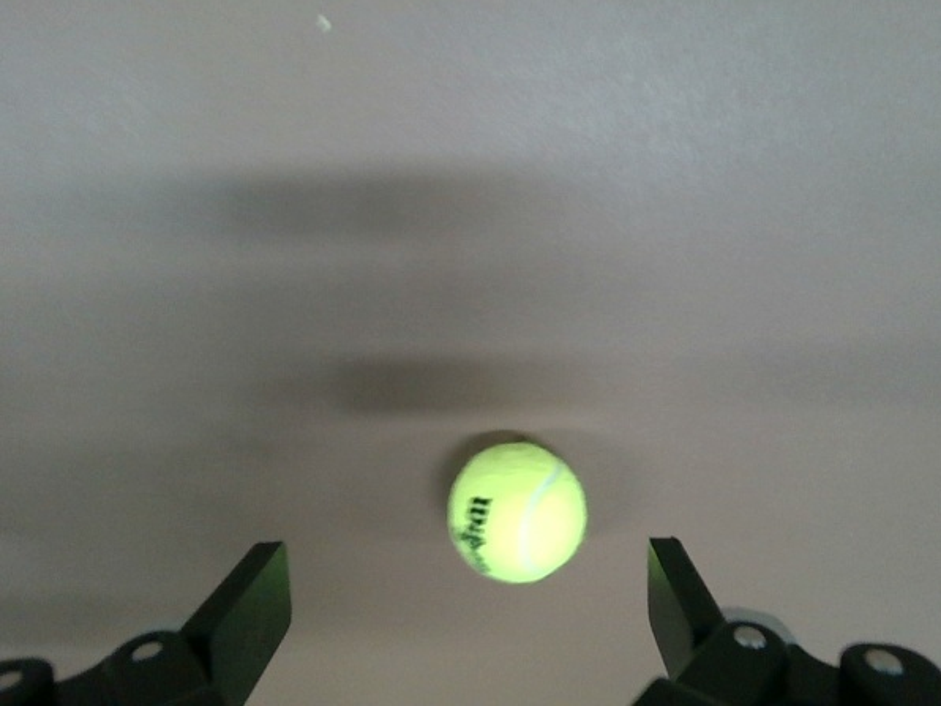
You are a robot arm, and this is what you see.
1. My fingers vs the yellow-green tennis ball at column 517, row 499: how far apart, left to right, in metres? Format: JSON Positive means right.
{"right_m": 0.016}
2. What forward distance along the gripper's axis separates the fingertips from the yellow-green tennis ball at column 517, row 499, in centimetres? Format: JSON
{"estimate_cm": 11.7}
